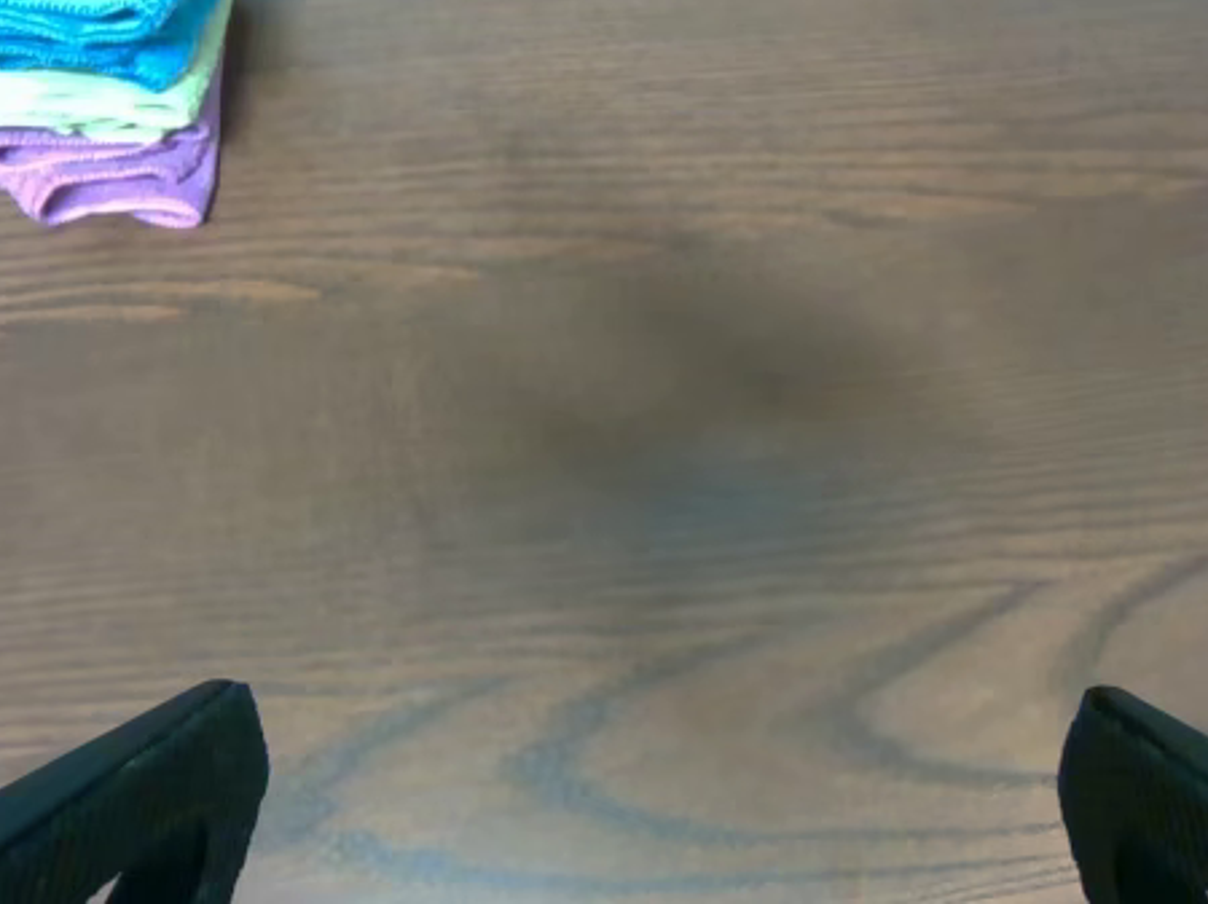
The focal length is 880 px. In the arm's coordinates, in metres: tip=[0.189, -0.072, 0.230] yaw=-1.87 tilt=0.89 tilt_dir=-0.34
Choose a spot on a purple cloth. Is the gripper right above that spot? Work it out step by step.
Purple cloth: pixel (73, 178)
Where the gripper would land: (619, 795)
Error right in the image ≈ -0.246 m
Error up in the image ≈ 0.245 m
Image right, in the arm's axes = (cos(yaw), sin(yaw)) = (cos(-1.87), sin(-1.87)) = (-0.295, -0.956)
Image up, in the arm's axes = (-sin(yaw), cos(yaw)) = (0.956, -0.295)
Move = error right · image right + error up · image up = -0.246 · (-0.295, -0.956) + 0.245 · (0.956, -0.295) = (0.307, 0.163) m
Target = tip + move = (0.189, -0.072) + (0.307, 0.163) = (0.496, 0.091) m
Length of the move = √(0.307² + 0.163²) = 0.348 m
Lined up (within 0.02 m)? 0.348 ≥ 0.02, so no
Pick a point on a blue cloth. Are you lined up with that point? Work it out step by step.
Blue cloth: pixel (44, 4)
Where the gripper would land: (619, 795)
Error right in the image ≈ -0.234 m
Error up in the image ≈ 0.280 m
Image right, in the arm's axes = (cos(yaw), sin(yaw)) = (cos(-1.87), sin(-1.87)) = (-0.295, -0.956)
Image up, in the arm's axes = (-sin(yaw), cos(yaw)) = (0.956, -0.295)
Move = error right · image right + error up · image up = -0.234 · (-0.295, -0.956) + 0.280 · (0.956, -0.295) = (0.337, 0.141) m
Target = tip + move = (0.189, -0.072) + (0.337, 0.141) = (0.526, 0.069) m
Length of the move = √(0.337² + 0.141²) = 0.365 m
Lined up (within 0.02 m)? 0.365 ≥ 0.02, so no
